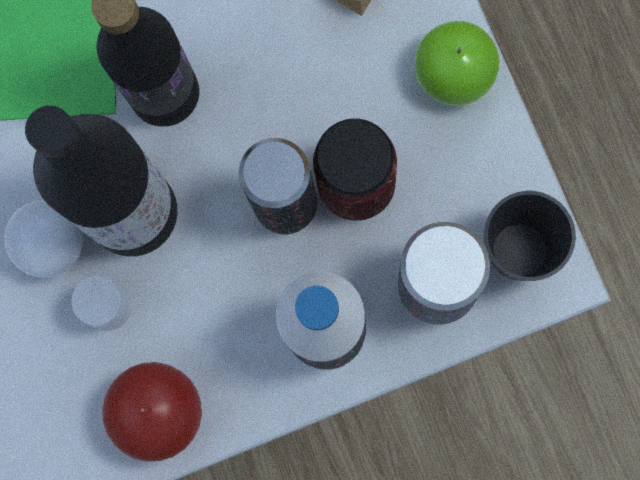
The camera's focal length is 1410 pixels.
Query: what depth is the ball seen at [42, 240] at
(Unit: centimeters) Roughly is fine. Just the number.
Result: 111
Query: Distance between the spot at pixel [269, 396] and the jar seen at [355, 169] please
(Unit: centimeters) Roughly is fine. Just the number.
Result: 21
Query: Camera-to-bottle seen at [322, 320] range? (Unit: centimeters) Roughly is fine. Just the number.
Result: 96
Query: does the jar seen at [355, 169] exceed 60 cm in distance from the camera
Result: yes
